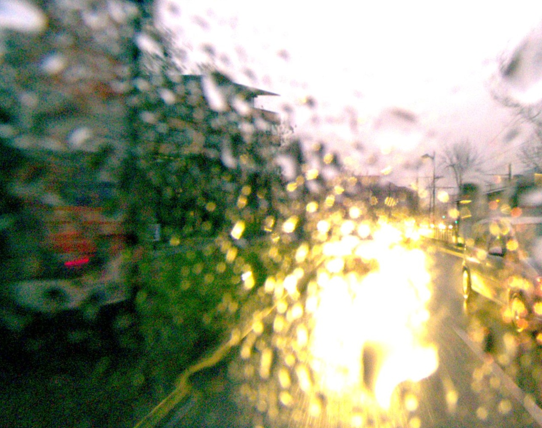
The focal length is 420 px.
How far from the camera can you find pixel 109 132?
490cm

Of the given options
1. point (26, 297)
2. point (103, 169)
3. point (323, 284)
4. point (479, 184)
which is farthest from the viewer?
point (479, 184)

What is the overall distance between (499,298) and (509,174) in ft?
146

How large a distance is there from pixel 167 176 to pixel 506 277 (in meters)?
32.0

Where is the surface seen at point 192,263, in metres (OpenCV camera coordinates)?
(-2.43, 1.68, 14.68)

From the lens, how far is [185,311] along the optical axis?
7526mm

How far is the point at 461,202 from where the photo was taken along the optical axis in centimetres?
2034

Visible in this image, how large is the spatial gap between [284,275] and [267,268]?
70.7 inches

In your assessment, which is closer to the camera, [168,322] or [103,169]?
[103,169]

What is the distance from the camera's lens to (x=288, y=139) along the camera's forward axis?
2386cm

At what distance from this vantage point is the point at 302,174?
36.0 m

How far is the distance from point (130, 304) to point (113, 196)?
1202 millimetres

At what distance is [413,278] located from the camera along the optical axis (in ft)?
38.2

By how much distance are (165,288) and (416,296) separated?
572 centimetres

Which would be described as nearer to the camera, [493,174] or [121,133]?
[121,133]

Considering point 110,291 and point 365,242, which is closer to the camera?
point 110,291

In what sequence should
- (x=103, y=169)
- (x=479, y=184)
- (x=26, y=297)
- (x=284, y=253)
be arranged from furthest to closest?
(x=479, y=184) > (x=284, y=253) > (x=26, y=297) > (x=103, y=169)

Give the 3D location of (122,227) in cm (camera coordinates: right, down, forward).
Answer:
(-157, 16, 503)

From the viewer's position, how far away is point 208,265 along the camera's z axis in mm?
14336

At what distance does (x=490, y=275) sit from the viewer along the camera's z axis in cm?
605

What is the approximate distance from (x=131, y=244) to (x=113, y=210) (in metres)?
0.41

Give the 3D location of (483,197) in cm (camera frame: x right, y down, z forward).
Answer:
(928, -71, 1675)

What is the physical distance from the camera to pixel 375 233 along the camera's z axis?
14.5m
